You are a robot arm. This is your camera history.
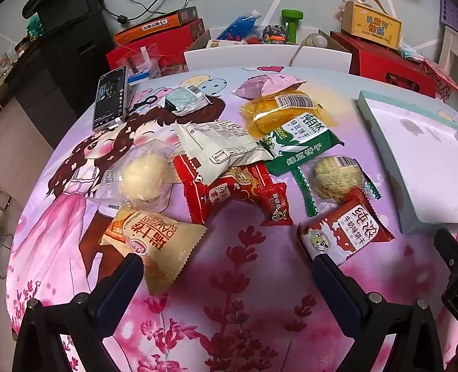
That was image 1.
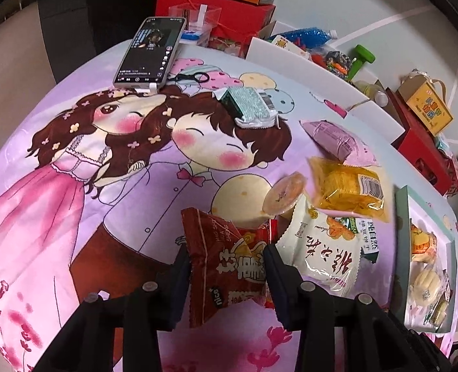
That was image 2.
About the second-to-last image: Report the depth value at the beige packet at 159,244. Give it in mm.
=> 137mm
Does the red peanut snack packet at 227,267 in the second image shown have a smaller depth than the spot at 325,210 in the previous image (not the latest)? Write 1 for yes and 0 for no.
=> 1
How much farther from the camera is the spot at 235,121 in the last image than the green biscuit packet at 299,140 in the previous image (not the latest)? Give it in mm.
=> 42mm
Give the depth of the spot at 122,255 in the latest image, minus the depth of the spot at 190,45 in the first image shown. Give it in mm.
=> -302mm
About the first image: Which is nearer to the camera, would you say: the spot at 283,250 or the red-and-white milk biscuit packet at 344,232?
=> The red-and-white milk biscuit packet at 344,232
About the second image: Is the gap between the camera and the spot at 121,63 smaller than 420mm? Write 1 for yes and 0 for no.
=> 1
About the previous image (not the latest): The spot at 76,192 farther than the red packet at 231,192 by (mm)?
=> 68mm
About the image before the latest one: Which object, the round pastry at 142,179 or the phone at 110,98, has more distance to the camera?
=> The phone
